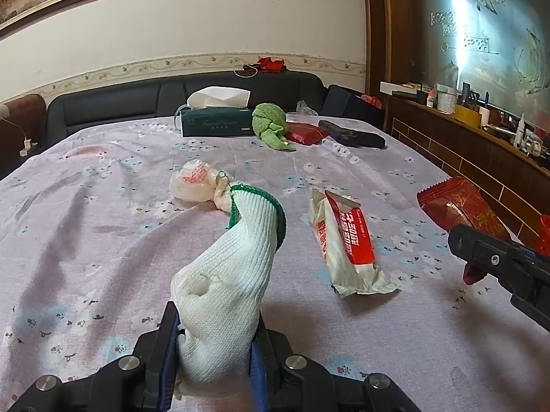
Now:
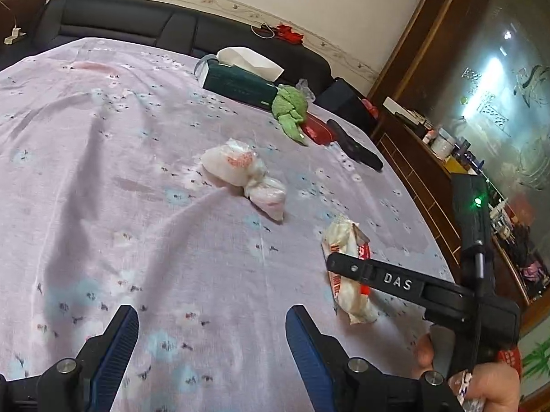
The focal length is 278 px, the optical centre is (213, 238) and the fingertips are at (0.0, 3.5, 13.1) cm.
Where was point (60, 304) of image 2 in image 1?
[28, 319]
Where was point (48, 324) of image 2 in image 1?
[13, 332]
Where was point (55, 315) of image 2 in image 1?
[22, 327]
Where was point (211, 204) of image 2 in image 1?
[178, 224]
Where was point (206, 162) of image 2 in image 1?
[173, 191]
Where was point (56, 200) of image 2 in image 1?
[40, 251]
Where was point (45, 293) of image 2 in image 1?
[17, 312]
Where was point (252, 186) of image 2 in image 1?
[218, 196]
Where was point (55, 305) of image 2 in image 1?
[23, 320]
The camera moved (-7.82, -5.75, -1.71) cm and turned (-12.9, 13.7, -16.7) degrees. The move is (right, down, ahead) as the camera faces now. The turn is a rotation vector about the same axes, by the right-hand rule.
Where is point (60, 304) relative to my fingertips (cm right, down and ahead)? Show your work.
Match in image 1: (28, 319)
Lens distortion: too large to triangulate
Depth by eye ≈ 14.3 cm
Right of the camera ≈ -9.0 cm
Down from the camera ≈ 3.9 cm
Offset = (right, down, depth) - fingertips = (-9.0, 3.9, 14.3) - (0.0, 3.5, 13.1) = (-9.0, 0.4, 1.2) cm
Would closing now pinch that exact spot? no
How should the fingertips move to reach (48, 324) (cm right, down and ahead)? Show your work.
Match in image 1: (13, 332)
Lens distortion: too large to triangulate
Depth by eye ≈ 12.8 cm
Right of the camera ≈ -9.1 cm
Down from the camera ≈ 4.7 cm
Offset = (right, down, depth) - fingertips = (-9.1, 4.7, 12.8) - (0.0, 3.5, 13.1) = (-9.1, 1.2, -0.3) cm
Would closing now pinch that exact spot? no
